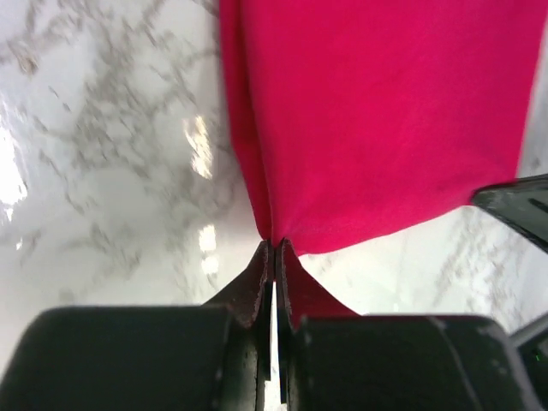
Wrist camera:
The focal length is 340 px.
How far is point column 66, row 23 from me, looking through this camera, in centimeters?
11.1 centimeters
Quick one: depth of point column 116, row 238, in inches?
5.6 inches
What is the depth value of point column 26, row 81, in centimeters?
11.0 centimeters
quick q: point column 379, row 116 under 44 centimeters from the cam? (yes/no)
Yes
